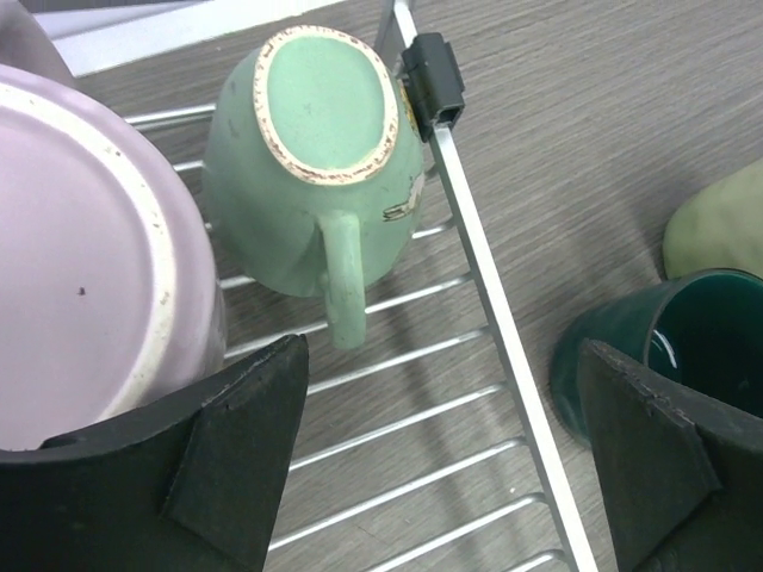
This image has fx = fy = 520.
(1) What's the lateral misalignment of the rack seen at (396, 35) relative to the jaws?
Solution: 0.8 in left, more or less.
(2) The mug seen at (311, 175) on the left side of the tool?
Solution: yes
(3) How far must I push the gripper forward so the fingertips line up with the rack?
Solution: I'd say 5.1 in.
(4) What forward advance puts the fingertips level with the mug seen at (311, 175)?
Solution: Looks like 1.4 in.
